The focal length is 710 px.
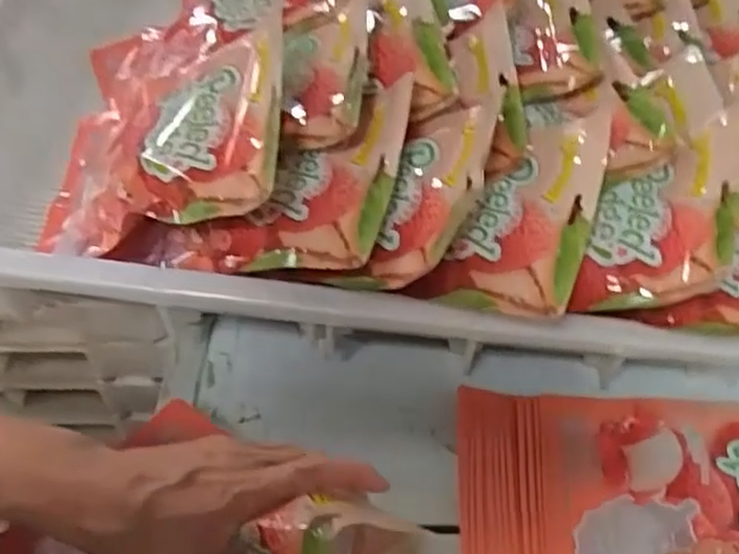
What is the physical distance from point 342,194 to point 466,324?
112 millimetres

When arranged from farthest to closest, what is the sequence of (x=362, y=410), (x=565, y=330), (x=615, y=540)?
1. (x=362, y=410)
2. (x=565, y=330)
3. (x=615, y=540)

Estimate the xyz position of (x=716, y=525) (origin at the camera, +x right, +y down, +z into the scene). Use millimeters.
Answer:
(215, 153, 396)

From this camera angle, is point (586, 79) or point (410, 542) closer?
point (410, 542)

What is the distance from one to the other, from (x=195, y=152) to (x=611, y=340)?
285 millimetres

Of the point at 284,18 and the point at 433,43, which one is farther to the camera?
the point at 284,18

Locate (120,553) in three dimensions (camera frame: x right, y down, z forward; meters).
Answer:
(-0.110, 0.125, 0.314)

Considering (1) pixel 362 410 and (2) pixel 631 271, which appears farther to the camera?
(1) pixel 362 410

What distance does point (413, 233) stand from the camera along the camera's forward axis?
44.1cm

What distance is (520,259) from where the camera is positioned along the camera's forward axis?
42.7cm

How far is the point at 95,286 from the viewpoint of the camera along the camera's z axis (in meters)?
0.462

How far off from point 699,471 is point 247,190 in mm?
334

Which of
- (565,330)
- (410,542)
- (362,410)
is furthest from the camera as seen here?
(362,410)

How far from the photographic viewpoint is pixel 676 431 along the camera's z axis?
1.459ft

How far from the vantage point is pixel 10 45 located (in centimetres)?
67.1

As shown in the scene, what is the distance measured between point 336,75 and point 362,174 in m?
0.100

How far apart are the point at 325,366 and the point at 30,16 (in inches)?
16.70

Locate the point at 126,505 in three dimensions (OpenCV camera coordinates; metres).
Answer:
(-0.108, 0.105, 0.318)

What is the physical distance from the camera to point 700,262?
0.395 metres

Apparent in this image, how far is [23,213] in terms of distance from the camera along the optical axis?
54.5cm

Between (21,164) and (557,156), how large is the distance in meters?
0.399

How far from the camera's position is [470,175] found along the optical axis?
44.1 centimetres

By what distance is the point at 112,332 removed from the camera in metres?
0.562
